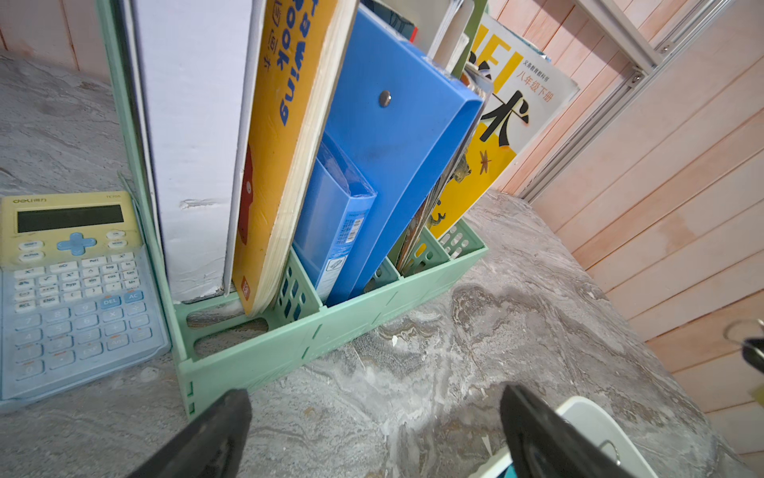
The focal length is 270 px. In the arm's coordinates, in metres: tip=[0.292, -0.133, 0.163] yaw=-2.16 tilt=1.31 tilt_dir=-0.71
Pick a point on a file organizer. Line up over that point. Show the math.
File organizer: at (261, 359)
Spot straight below the gripper: (289, 472)
Gap right in the image: about -0.040 m
Gap up in the image: about 0.044 m
Image right, in the arm's axes = (cos(yaw), sin(yaw)) = (cos(-2.16), sin(-2.16)) = (-0.556, -0.831)
Image up, in the arm's axes = (-sin(yaw), cos(yaw)) = (0.831, -0.556)
Move = gap right * image right + gap up * image up = -0.040 * (-0.556, -0.831) + 0.044 * (0.831, -0.556) = (0.059, 0.009) m
Target = tip + move = (0.292, -0.133) + (0.059, 0.009) = (0.351, -0.124) m
Distance to move = sqrt(0.059^2 + 0.009^2) = 0.060 m
Lined up before the move (within 0.02 m)? 0.060 >= 0.02, so no
